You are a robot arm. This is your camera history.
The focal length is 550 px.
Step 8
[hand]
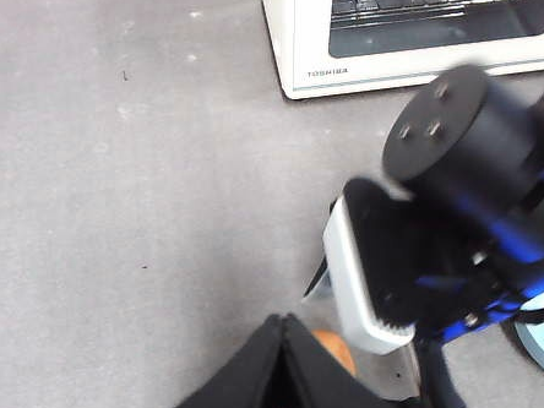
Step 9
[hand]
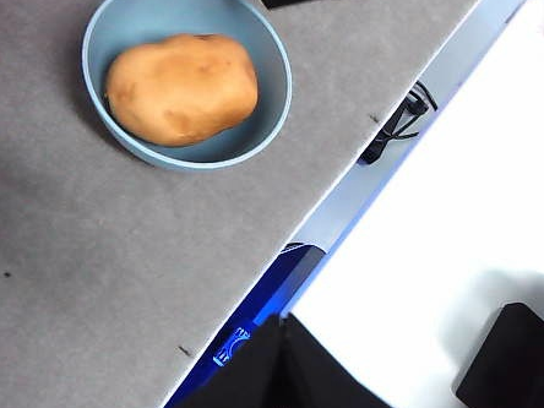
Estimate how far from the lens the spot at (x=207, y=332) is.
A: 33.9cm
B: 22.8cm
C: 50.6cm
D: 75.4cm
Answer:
A
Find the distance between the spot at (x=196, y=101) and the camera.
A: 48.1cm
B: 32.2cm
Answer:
B
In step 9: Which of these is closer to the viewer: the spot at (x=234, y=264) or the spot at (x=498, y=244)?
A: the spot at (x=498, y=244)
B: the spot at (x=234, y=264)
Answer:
B
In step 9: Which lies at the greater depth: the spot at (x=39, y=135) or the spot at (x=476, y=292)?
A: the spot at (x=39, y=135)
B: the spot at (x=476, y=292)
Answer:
B
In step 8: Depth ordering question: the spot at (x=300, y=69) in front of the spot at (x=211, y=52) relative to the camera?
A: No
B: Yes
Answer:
B
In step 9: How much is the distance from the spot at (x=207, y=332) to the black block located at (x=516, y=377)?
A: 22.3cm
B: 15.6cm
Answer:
A
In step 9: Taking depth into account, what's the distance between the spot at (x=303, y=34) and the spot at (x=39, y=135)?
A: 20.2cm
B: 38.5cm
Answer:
A
